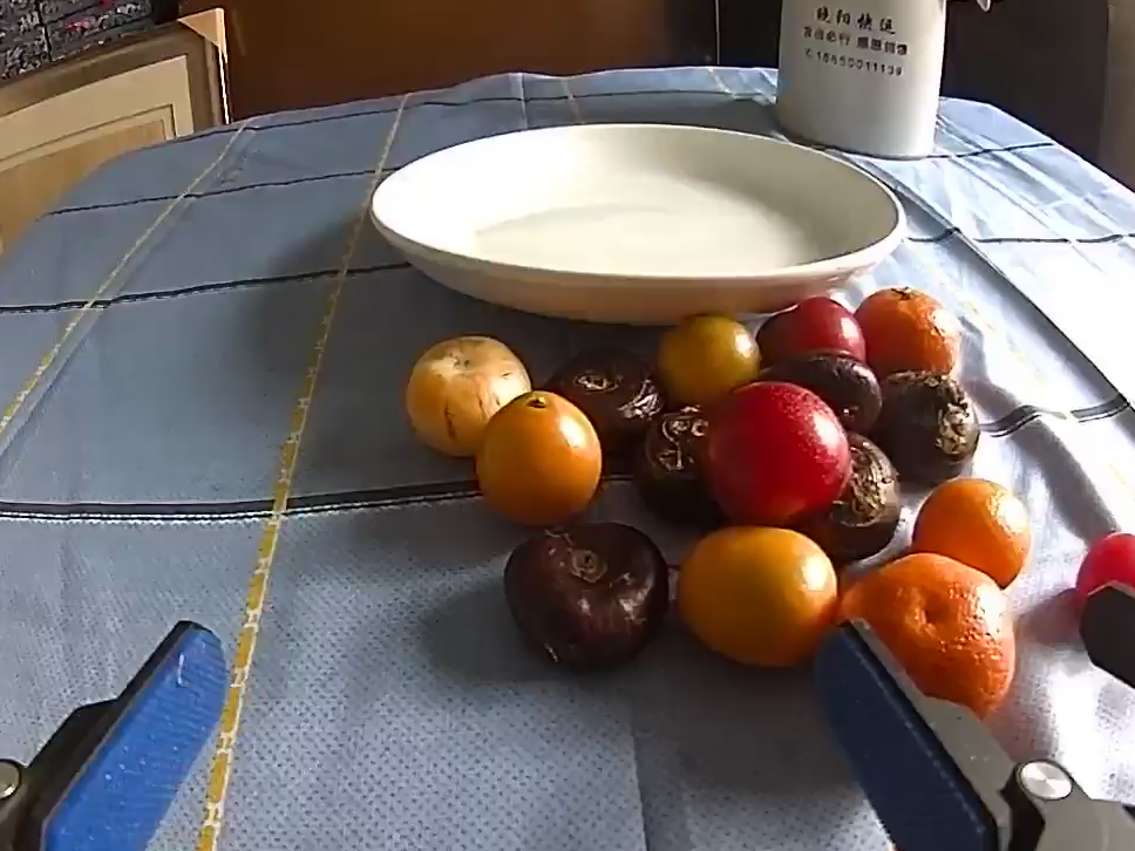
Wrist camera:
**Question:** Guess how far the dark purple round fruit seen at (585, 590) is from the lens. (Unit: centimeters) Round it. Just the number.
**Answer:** 17

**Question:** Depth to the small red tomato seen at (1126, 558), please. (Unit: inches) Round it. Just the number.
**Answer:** 6

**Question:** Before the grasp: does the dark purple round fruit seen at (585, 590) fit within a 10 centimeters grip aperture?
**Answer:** Yes

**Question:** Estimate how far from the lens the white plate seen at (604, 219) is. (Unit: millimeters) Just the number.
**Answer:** 377

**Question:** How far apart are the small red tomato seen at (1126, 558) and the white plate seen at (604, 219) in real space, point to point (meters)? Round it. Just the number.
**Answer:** 0.30

